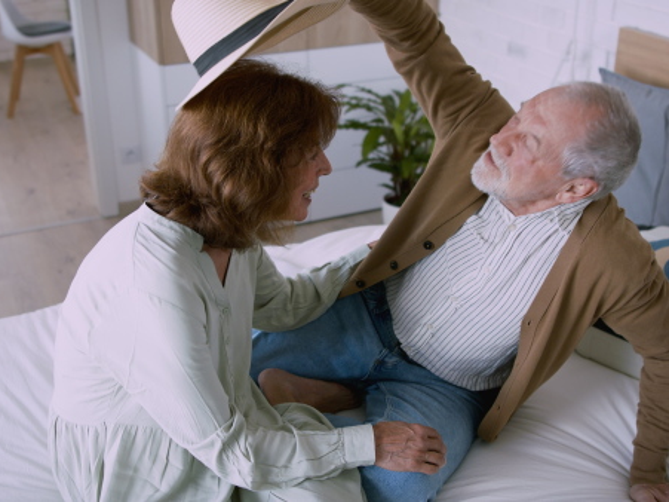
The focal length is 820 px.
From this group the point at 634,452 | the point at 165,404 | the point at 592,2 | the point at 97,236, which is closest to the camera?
the point at 165,404

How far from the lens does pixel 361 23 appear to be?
10.5 feet

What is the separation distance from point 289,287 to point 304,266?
1.52ft

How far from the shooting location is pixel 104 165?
11.2 ft

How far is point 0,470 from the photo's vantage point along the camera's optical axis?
4.84 ft

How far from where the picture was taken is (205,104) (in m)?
1.23

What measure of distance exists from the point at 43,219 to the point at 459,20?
6.26 ft

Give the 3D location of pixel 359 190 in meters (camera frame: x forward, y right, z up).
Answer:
(3.54, 0.11, 0.26)

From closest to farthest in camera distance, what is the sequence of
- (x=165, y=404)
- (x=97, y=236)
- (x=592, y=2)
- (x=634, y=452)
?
(x=165, y=404) → (x=634, y=452) → (x=592, y=2) → (x=97, y=236)

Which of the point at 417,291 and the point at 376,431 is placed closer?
the point at 376,431

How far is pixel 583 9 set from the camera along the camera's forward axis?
2.56 metres

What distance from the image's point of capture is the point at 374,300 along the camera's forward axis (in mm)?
1740

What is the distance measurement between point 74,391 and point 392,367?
0.64 meters

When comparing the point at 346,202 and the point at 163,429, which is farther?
the point at 346,202

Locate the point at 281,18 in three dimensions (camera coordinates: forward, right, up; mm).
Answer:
(1151, -75, 327)

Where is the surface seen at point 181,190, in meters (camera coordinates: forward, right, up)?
(1.28, -0.24, 0.09)

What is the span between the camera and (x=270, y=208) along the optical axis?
4.27ft

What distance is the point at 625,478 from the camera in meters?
1.55

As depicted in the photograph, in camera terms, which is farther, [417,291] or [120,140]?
[120,140]

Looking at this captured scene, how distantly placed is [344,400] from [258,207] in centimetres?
56

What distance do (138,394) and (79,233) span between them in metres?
2.28

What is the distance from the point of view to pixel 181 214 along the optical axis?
1.28 meters

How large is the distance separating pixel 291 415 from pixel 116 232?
1.49 ft
